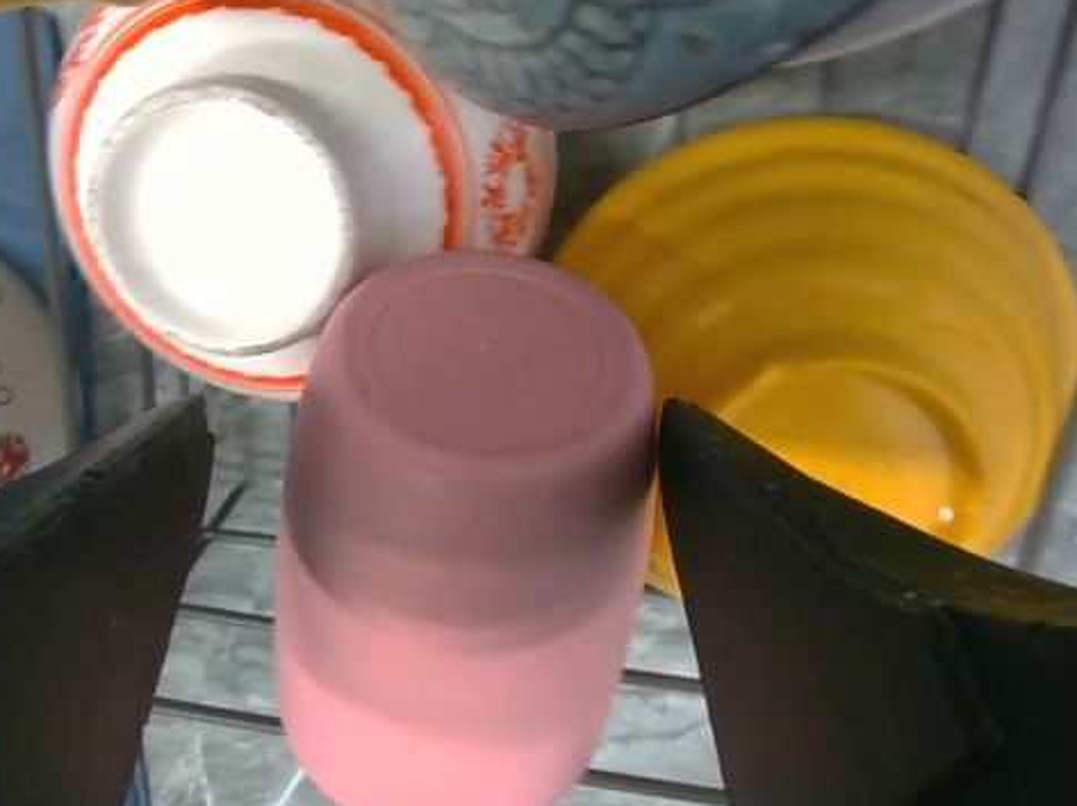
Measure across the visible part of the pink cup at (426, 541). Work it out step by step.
True size ≈ 5.9 cm
Opposite edges: (283, 521), (643, 572)
Size in pixels = sqrt((643 - 283)^2 + (572 - 521)^2) = 364 px
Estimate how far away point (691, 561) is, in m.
0.127
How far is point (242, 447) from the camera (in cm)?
27.2
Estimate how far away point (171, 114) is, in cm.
15.2
